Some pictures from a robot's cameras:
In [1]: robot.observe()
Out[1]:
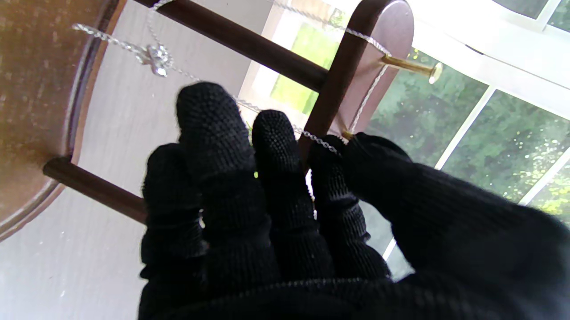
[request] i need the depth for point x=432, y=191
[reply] around 7 cm
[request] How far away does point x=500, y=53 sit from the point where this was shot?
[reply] around 48 cm
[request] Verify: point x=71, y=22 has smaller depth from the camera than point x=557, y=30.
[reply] yes
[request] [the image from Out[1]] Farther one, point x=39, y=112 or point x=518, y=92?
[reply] point x=518, y=92
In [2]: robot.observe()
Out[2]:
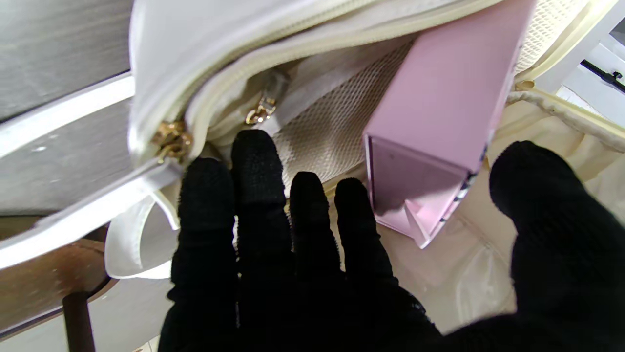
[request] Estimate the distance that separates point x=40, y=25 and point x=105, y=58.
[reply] around 2 cm
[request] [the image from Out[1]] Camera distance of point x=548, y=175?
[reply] around 49 cm
